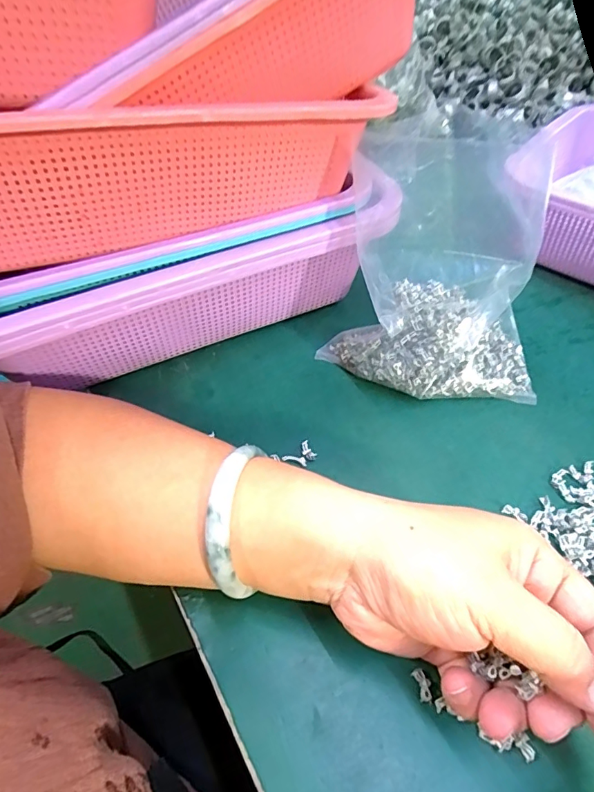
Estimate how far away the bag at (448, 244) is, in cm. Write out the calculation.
Edges: (414, 123), (414, 398)
Actual size ≈ 18.4 cm
Size in pixels = 398 - 123 = 275 px
Focal length ≈ 470 px
Distance = focal length * actual size / size in pixels = 470 * 18.4 / 275 = 31.4 cm
